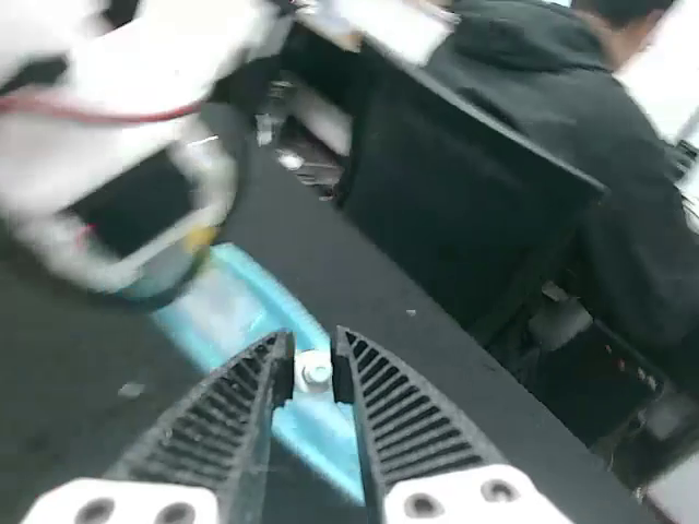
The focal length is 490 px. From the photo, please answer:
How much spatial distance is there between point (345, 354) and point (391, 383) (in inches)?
0.77

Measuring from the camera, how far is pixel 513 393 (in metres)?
0.438

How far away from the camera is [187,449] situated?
86mm

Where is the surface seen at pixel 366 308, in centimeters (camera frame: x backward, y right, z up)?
(-43.9, 2.0, -4.6)

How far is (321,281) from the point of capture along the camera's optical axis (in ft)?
1.452

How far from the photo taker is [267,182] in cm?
53.7

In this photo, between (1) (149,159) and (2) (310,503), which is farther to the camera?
(2) (310,503)

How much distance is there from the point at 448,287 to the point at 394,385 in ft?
2.046

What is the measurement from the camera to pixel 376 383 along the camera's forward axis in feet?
0.356

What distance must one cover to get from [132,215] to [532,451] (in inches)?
14.61

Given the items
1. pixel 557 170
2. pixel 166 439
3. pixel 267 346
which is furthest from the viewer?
pixel 557 170

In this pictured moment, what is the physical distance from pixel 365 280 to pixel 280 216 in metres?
0.107

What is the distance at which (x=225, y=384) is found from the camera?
103mm

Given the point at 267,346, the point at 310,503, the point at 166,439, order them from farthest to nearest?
the point at 310,503, the point at 267,346, the point at 166,439

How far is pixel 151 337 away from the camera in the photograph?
0.316 metres

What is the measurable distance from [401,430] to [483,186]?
0.567 metres

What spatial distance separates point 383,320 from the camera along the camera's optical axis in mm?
437

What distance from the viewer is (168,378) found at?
11.79 inches

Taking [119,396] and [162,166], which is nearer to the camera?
[162,166]

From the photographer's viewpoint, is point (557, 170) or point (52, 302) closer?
point (52, 302)

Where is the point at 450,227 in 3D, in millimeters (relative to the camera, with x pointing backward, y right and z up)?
(-678, 146, 41)

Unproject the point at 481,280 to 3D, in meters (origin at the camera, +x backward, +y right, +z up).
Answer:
(-0.680, 0.188, -0.031)

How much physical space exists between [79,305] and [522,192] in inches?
19.18
